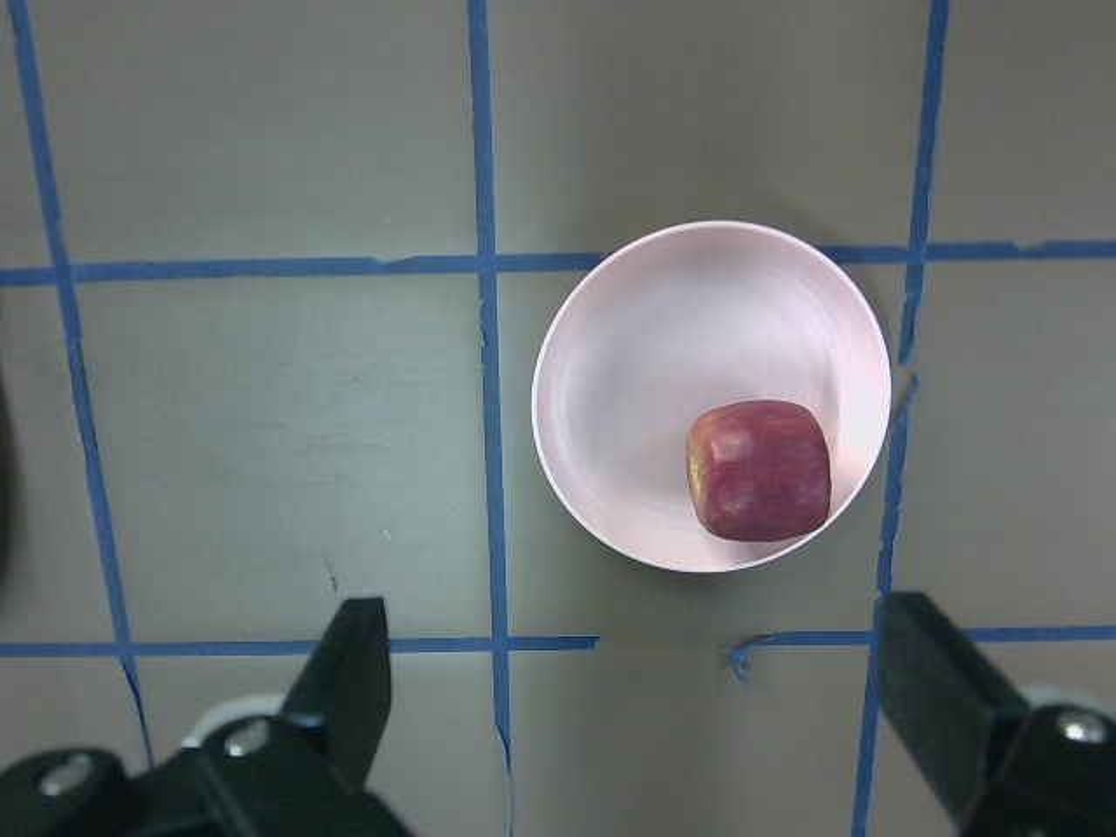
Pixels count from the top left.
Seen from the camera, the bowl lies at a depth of 0.456 meters.
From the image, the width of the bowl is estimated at 0.195 meters.
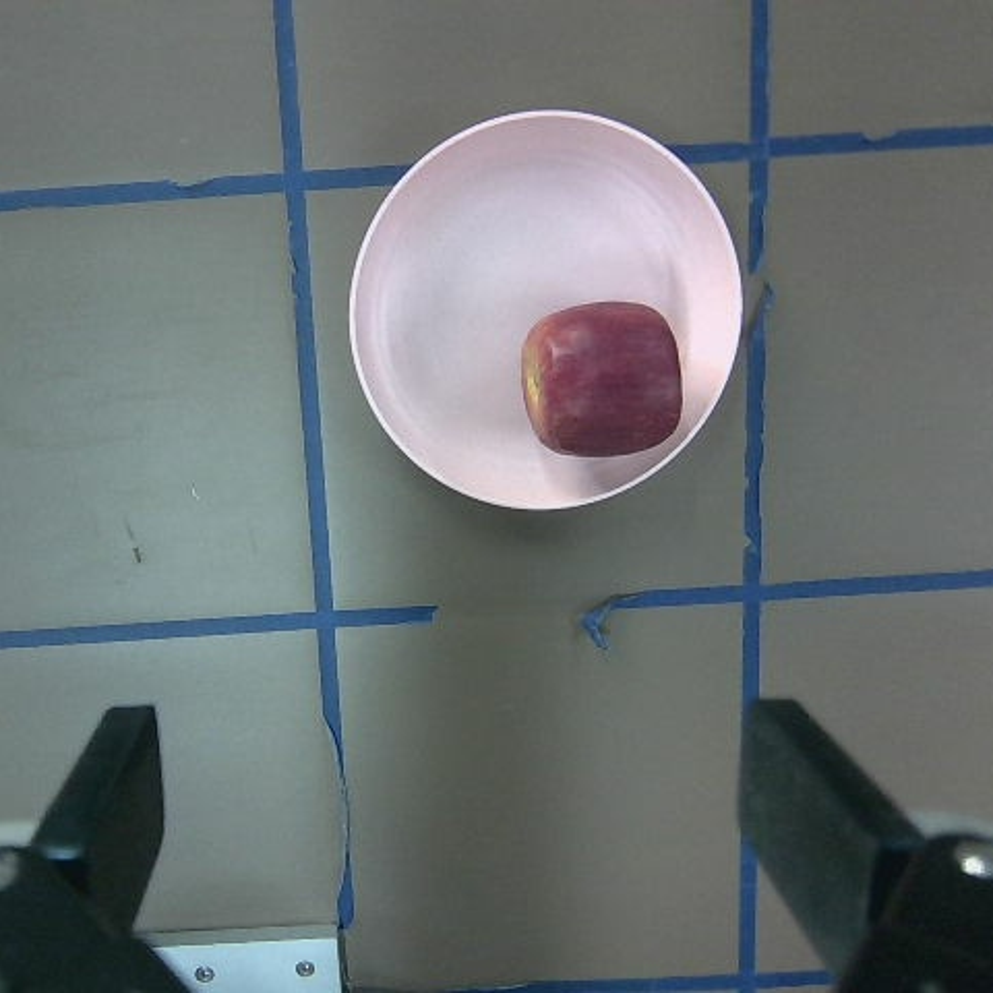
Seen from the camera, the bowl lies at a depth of 0.495 meters.
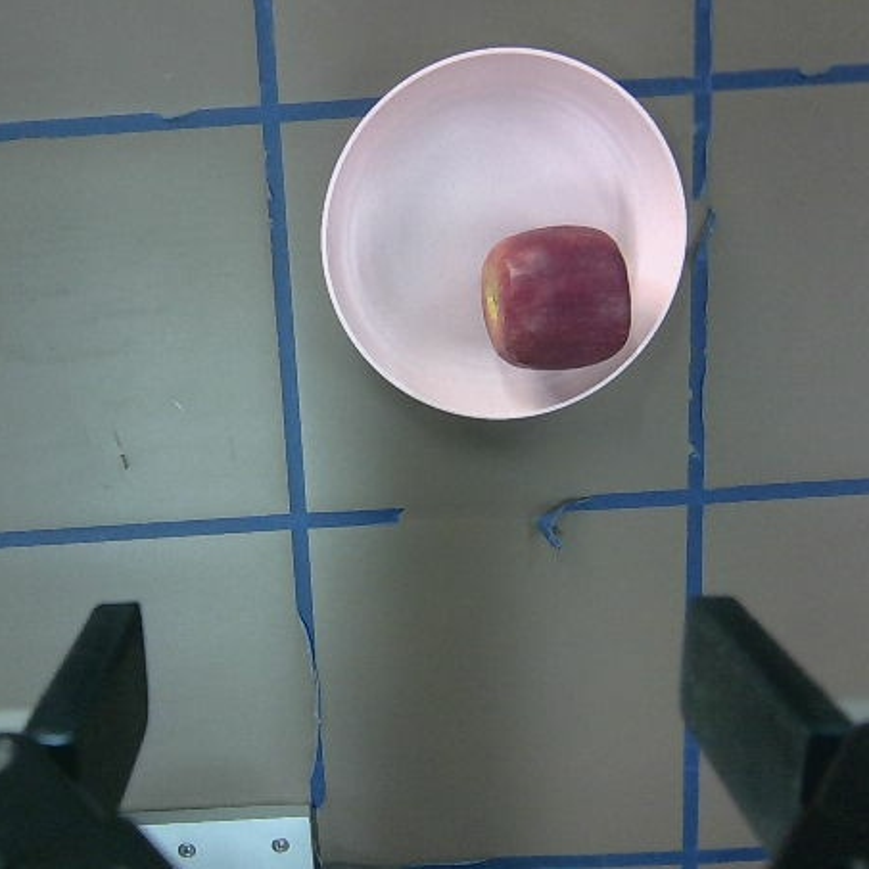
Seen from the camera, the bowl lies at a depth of 0.493 meters.
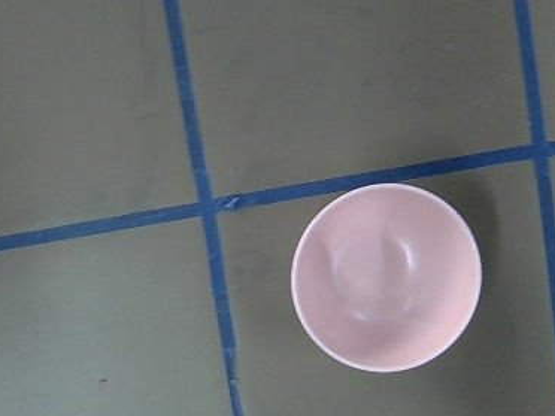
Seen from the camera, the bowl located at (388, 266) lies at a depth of 0.484 meters.
